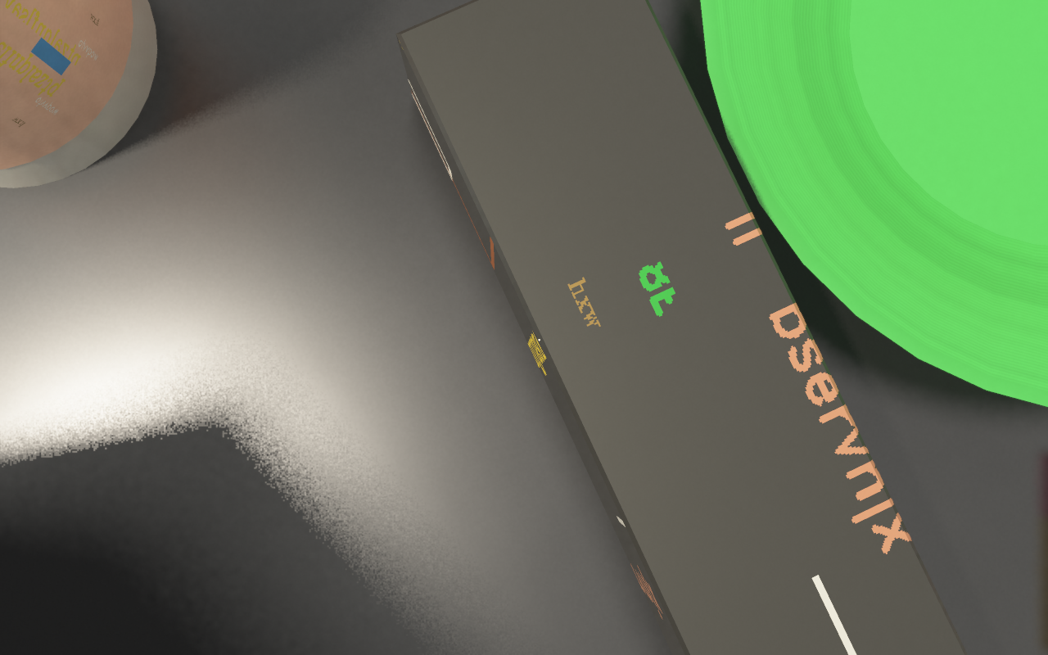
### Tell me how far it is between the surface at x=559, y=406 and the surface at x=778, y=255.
around 6.1 cm

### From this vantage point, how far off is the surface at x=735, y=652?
around 17.7 cm

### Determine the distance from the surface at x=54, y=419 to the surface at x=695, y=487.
around 13.7 cm

